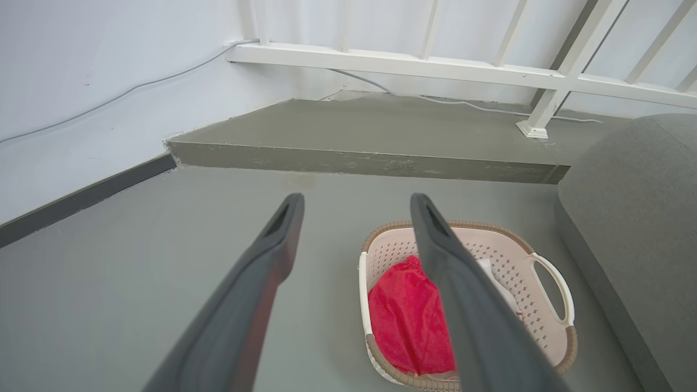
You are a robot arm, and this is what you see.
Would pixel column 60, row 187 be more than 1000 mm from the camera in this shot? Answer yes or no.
no
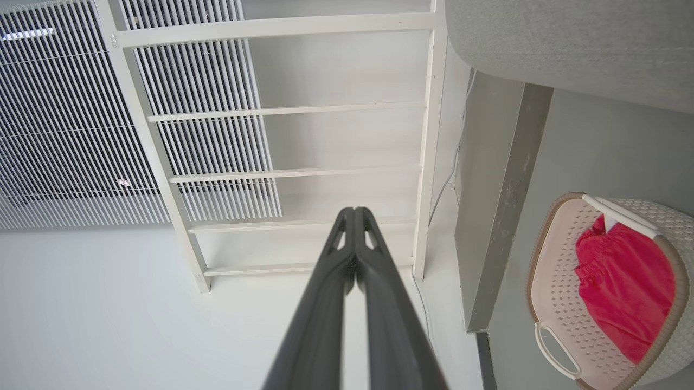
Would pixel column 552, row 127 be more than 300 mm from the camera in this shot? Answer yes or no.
yes
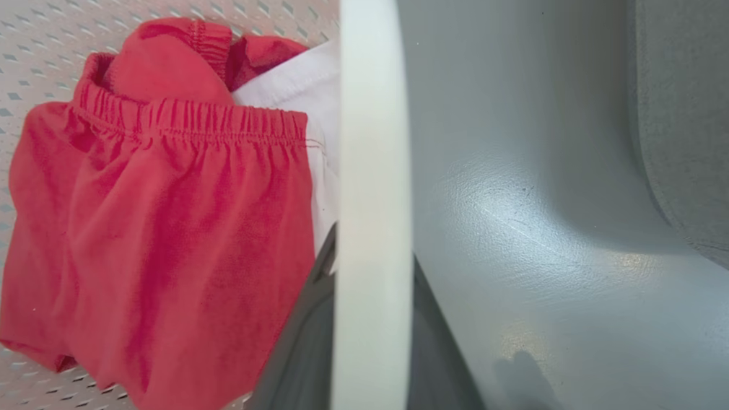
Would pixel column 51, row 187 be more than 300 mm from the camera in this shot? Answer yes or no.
no
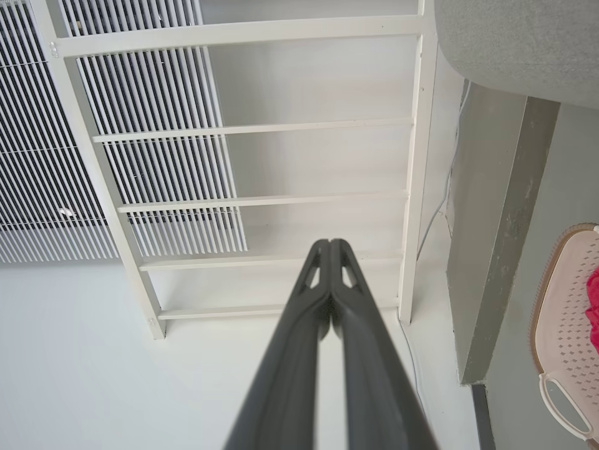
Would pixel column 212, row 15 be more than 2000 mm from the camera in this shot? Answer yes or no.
no
